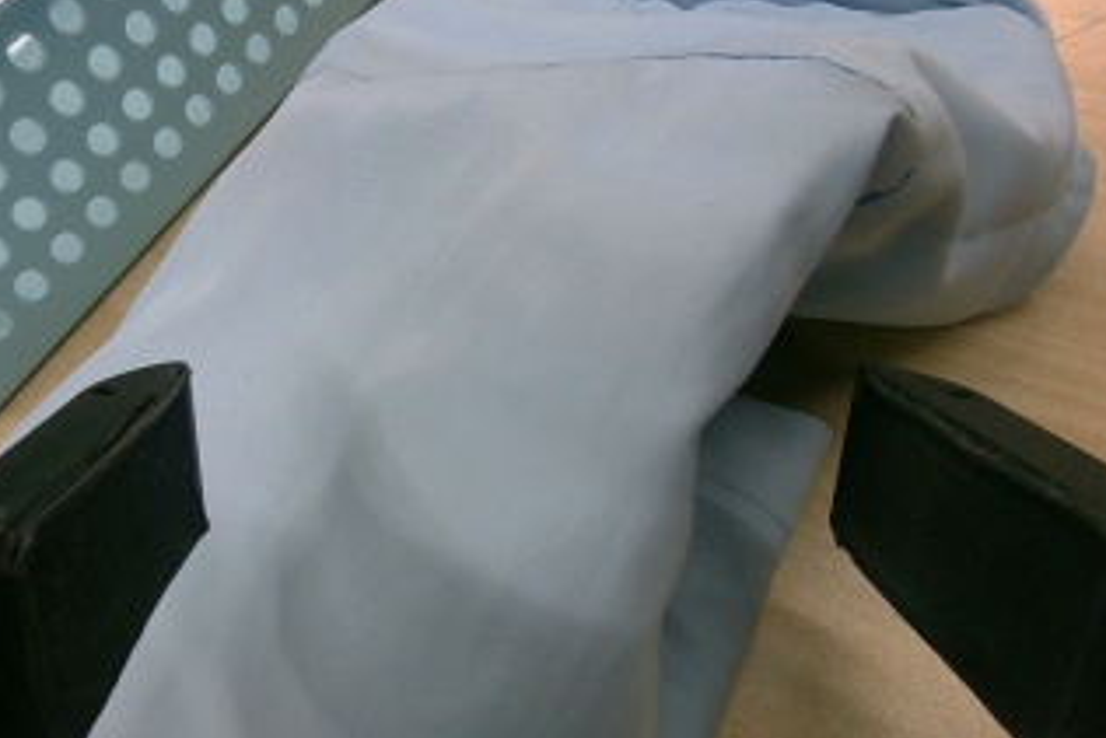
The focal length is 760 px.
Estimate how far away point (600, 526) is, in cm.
7.9
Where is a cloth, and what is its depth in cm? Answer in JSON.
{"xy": [656, 138], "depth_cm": 9.2}
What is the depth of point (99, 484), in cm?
6.9
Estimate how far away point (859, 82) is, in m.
0.084
